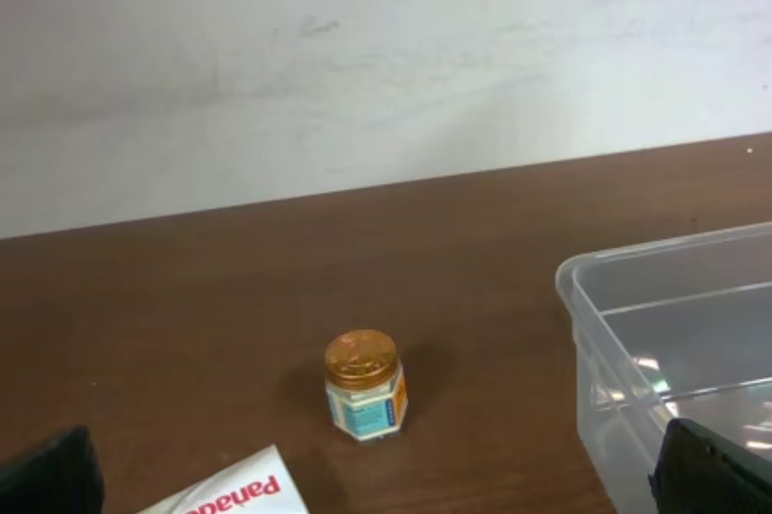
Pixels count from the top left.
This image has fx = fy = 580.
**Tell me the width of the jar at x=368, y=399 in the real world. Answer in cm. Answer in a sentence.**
To fit around the jar at x=368, y=399, the fingers should spread 4 cm.

